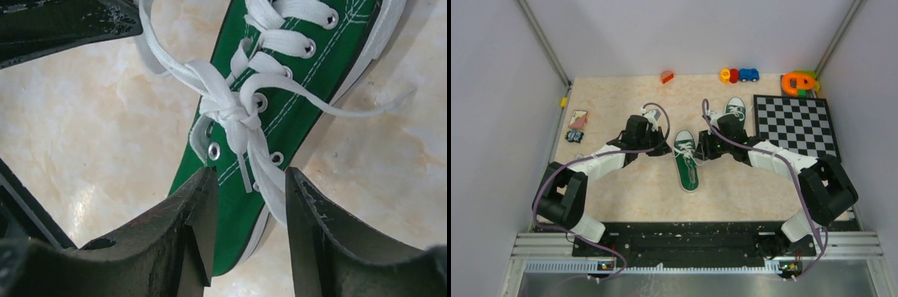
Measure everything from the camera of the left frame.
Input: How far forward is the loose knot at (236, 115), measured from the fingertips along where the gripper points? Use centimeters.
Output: 2.6 centimeters
